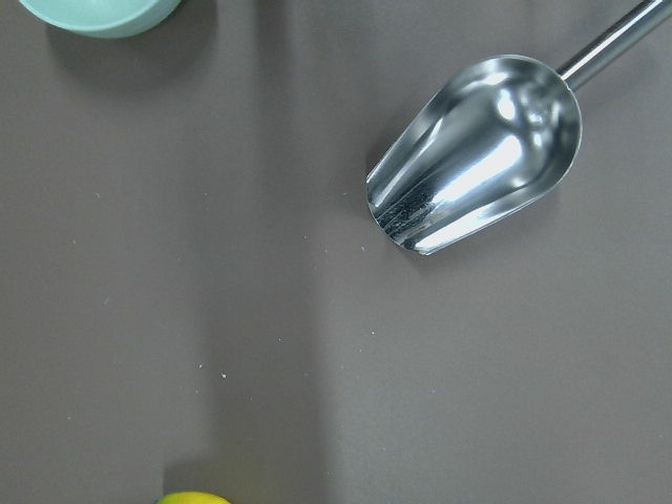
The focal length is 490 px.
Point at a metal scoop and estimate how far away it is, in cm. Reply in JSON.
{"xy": [494, 142], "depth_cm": 32.6}
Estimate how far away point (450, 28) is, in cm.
35.0
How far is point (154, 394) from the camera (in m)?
0.375
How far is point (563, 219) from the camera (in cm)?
34.7
